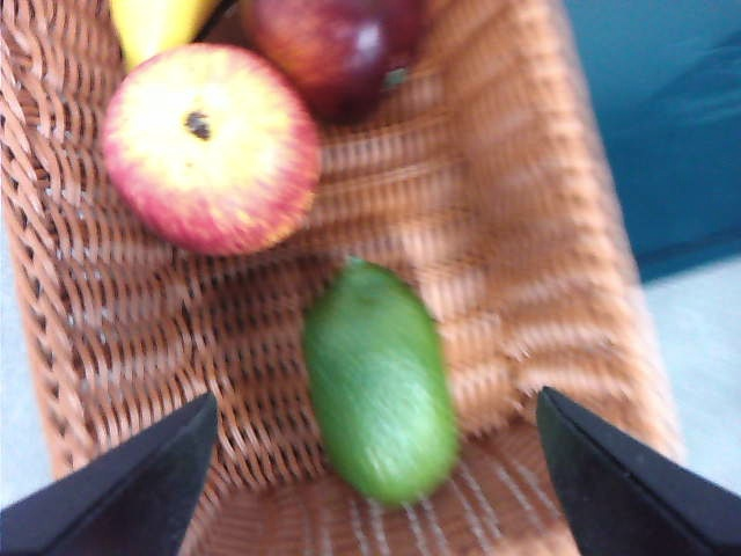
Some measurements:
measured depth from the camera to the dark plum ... 18cm
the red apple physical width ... 6cm
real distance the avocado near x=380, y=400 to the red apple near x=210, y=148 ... 9cm
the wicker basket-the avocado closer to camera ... the avocado
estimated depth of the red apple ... 16cm
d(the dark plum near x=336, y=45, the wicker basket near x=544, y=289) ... 12cm
